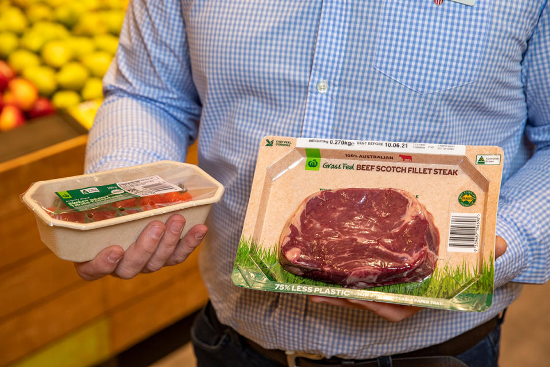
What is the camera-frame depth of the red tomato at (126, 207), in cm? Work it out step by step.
Edges: (112, 206), (140, 199)
True size parallel to the image plane ≈ 5.5 cm
Size in pixels = √((140 - 112)² + (206 - 199)²) = 29 px
Focal length ≈ 490 px
Distance = focal length × true size / size in pixels = 490 × 5.5 / 29 = 92.9 cm
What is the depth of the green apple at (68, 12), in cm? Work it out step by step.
Edges: (76, 1), (60, 23)
True size parallel to the image plane ≈ 13.5 cm
Size in pixels = √((76 - 60)² + (23 - 1)²) = 27 px
Distance = focal length × true size / size in pixels = 490 × 13.5 / 27 = 245.0 cm
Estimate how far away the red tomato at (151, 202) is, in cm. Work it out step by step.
Edges: (139, 204), (163, 199)
True size parallel to the image plane ≈ 5.0 cm
Size in pixels = √((163 - 139)² + (204 - 199)²) = 25 px
Distance = focal length × true size / size in pixels = 490 × 5.0 / 25 = 98.0 cm
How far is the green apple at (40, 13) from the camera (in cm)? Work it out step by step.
Edges: (25, 13), (52, 13)
True size parallel to the image plane ≈ 13.4 cm
Size in pixels = 52 - 25 = 27 px
Distance = focal length × true size / size in pixels = 490 × 13.4 / 27 = 243.2 cm
